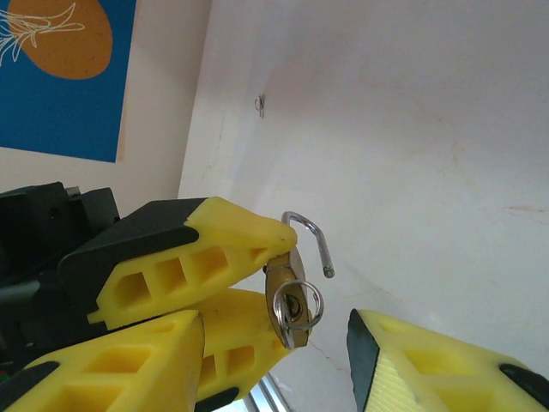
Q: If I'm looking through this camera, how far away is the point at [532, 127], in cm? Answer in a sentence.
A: The point at [532, 127] has a depth from the camera of 14.9 centimeters.
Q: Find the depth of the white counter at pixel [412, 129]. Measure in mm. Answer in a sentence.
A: The depth of the white counter at pixel [412, 129] is 206 millimeters.
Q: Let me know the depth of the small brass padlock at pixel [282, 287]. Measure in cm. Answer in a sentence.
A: Along the camera's viewing axis, the small brass padlock at pixel [282, 287] is 10.8 centimeters out.
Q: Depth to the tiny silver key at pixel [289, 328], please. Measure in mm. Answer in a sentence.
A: The tiny silver key at pixel [289, 328] has a depth from the camera of 110 millimeters.
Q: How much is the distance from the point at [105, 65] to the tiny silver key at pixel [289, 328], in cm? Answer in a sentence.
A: As the crow flies, the point at [105, 65] to the tiny silver key at pixel [289, 328] is 68.6 centimeters.
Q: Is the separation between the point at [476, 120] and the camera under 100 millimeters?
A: Nope.
